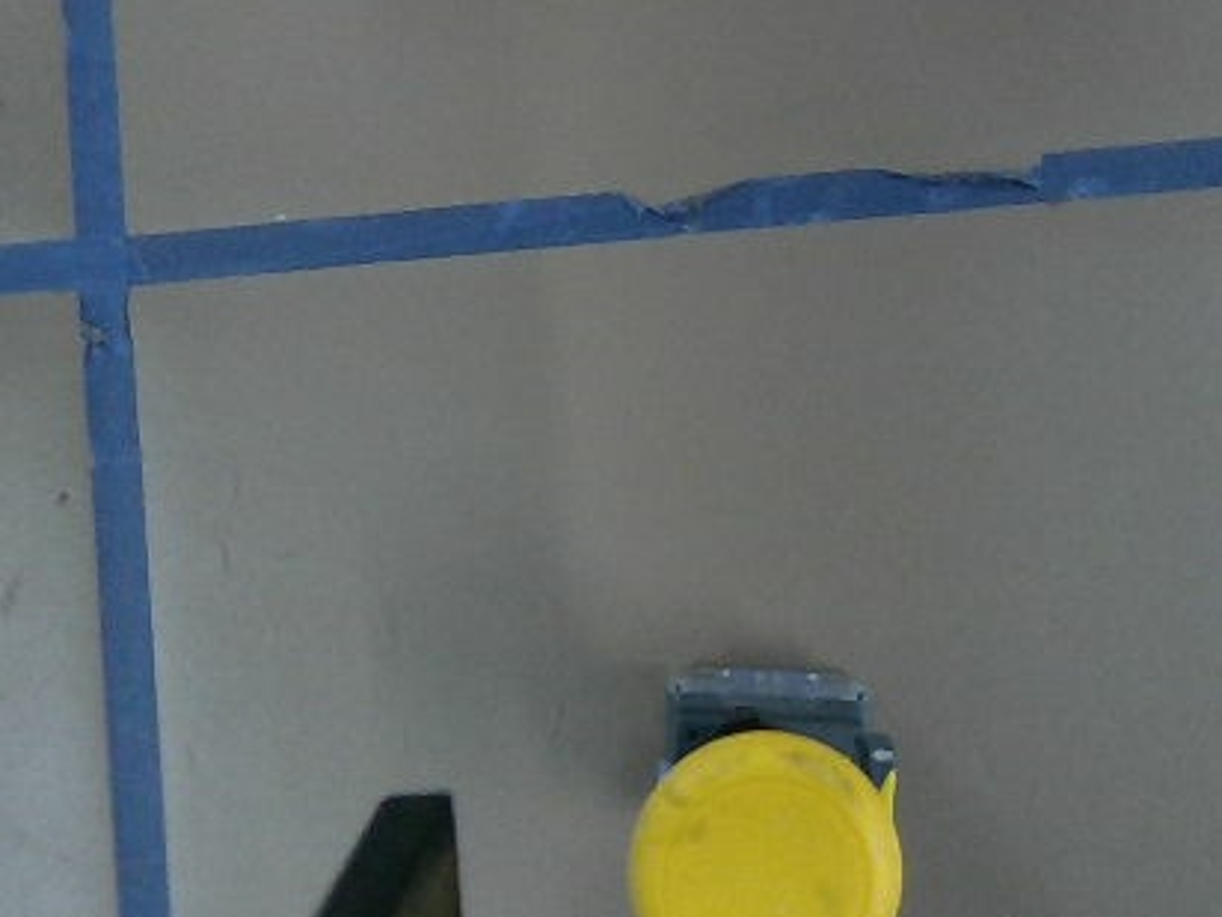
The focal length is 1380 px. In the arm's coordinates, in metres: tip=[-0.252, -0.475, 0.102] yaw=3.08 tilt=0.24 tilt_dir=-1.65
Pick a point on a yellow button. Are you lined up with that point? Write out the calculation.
Yellow button: pixel (769, 862)
Going straight down, the gripper lands at: (849, 760)
Error right in the picture ≈ -0.011 m
Error up in the picture ≈ -0.013 m
Picture right, in the arm's axes = (cos(yaw), sin(yaw)) = (cos(3.08), sin(3.08)) = (-0.998, 0.062)
Picture up, in the arm's axes = (-sin(yaw), cos(yaw)) = (-0.062, -0.998)
Move = error right · picture right + error up · picture up = -0.011 · (-0.998, 0.062) + (-0.013) · (-0.062, -0.998) = (0.012, 0.012) m
Goal = tip + move = (-0.252, -0.475) + (0.012, 0.012) = (-0.240, -0.463) m
Length of the move = √(0.012² + 0.012²) = 0.017 m
Lined up (within 0.02 m)? 0.017 < 0.02, so yes
